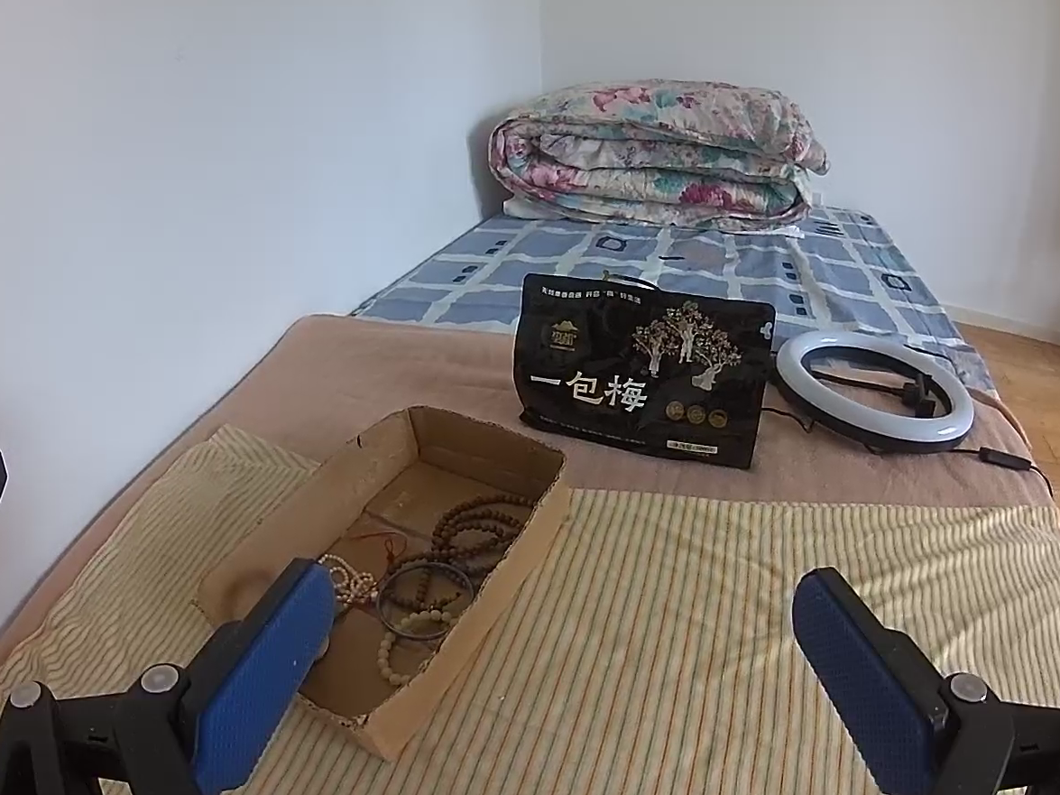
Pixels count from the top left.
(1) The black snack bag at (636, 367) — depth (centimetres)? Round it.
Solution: approx. 50 centimetres
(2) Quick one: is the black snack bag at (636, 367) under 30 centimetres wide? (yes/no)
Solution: yes
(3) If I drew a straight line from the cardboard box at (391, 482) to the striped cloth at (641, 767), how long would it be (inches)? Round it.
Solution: approx. 13 inches
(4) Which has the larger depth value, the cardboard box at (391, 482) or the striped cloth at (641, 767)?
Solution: the cardboard box
